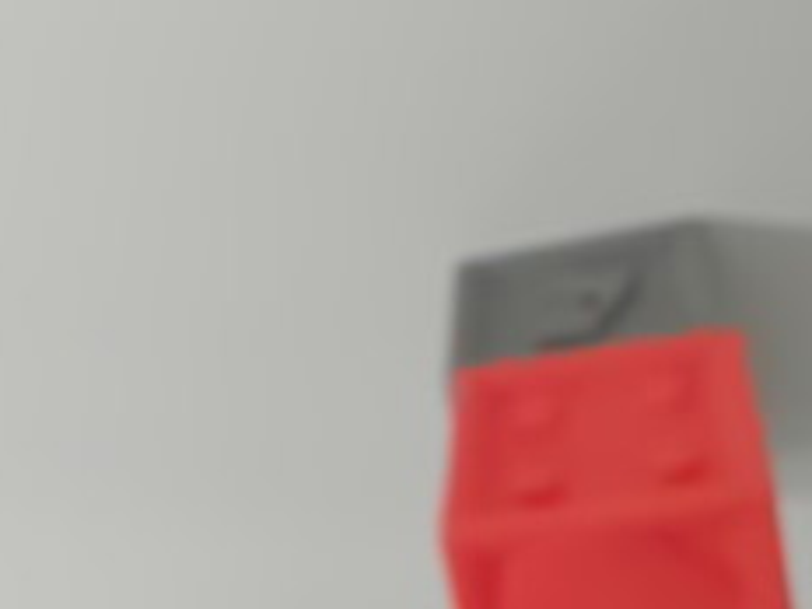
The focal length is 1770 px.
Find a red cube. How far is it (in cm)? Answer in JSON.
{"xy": [614, 523], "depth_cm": 27.9}
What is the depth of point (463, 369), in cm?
33.8
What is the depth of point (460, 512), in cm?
28.5
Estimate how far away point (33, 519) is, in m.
0.40
